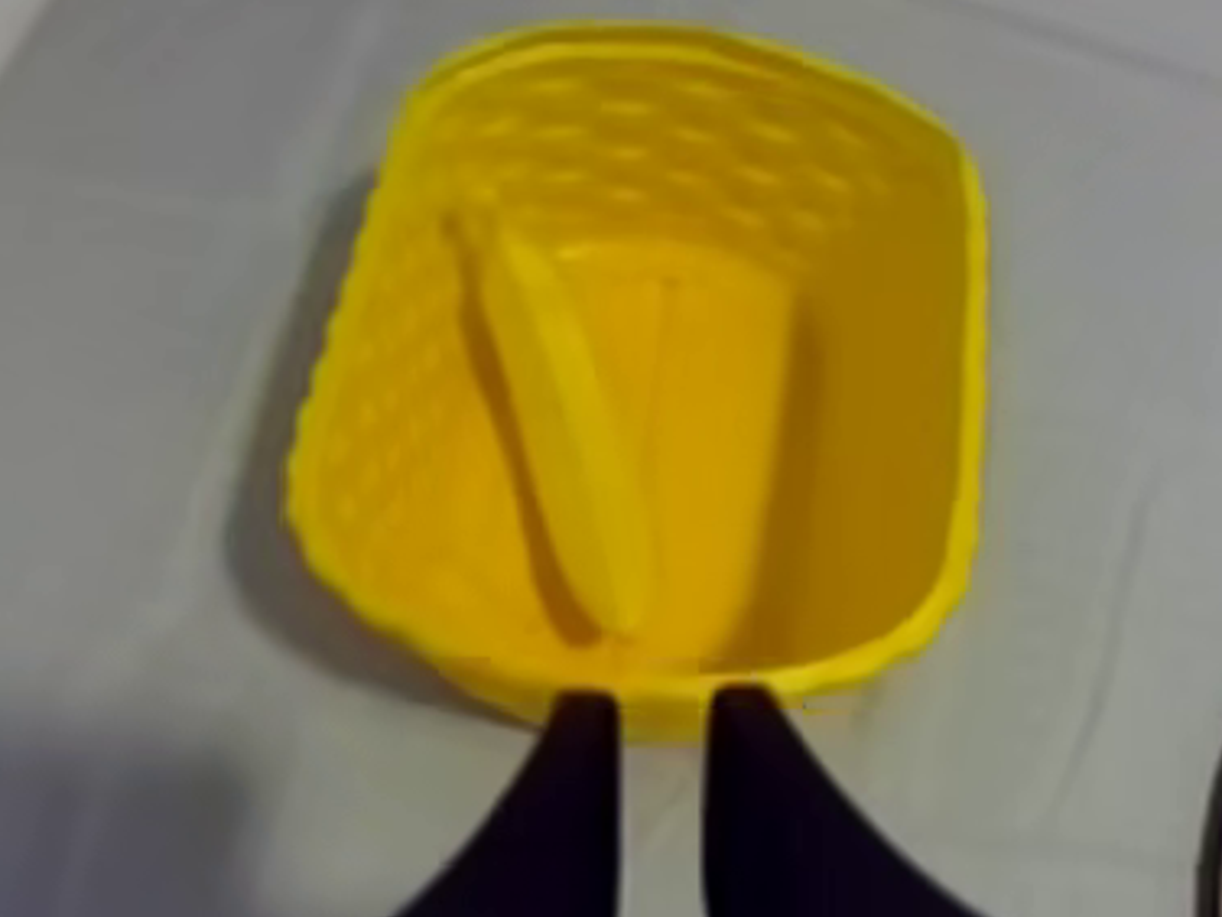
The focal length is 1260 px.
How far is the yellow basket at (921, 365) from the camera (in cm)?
37.6
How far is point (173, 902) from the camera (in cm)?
39.4
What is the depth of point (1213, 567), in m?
0.49
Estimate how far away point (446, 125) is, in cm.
41.7
